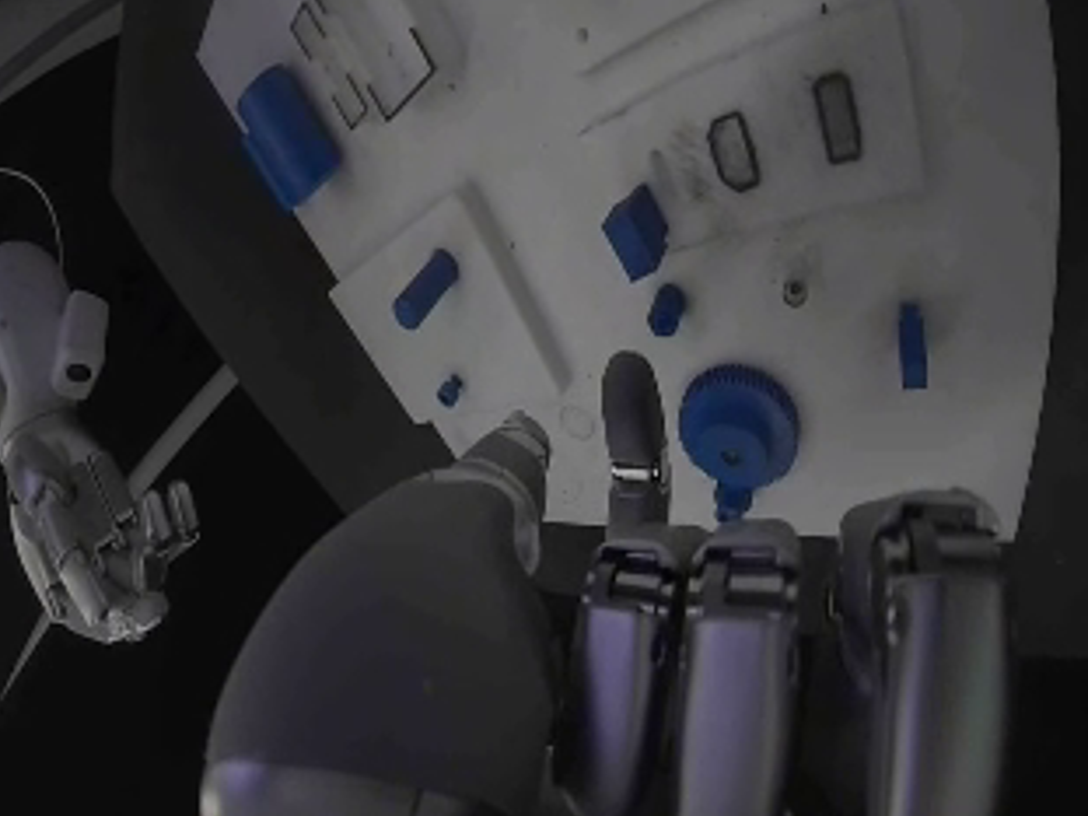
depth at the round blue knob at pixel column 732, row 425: 8.2 inches.
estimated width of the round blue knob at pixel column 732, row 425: 2.2 inches.
